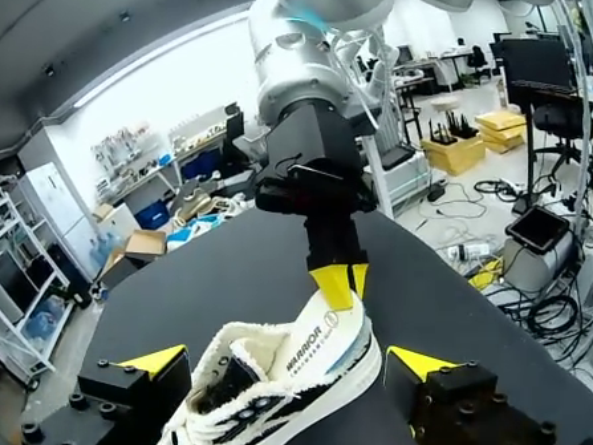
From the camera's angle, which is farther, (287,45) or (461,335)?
(287,45)

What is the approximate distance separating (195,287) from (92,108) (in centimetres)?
504.0

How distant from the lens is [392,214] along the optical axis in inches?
68.20

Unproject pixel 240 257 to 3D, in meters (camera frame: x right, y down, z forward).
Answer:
(-0.107, 0.066, 0.530)

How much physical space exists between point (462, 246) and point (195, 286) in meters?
1.28

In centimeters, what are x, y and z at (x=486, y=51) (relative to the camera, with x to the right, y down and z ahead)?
(433.2, -409.5, 444.0)

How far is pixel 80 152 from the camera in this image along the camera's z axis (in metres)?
3.76

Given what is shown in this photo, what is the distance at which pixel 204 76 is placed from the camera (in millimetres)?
4194

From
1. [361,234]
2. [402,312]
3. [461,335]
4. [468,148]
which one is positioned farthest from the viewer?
[468,148]

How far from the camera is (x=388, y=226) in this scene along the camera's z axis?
432 millimetres

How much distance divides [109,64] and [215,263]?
4.74m

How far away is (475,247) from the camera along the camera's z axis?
1.24 metres

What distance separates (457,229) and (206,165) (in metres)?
3.74

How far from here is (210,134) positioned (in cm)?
420.8

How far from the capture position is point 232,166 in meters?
4.02

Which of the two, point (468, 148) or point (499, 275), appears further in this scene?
point (468, 148)

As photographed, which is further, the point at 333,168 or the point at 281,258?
the point at 281,258

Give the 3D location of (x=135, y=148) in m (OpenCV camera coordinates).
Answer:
(-2.775, -1.372, 4.222)

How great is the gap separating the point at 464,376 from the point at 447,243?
1573mm

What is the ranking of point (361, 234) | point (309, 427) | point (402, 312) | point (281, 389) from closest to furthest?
point (281, 389) < point (309, 427) < point (402, 312) < point (361, 234)

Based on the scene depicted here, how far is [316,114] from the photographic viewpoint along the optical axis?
23.2 centimetres

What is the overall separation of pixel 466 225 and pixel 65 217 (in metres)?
4.65

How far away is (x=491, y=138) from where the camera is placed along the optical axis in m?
2.07
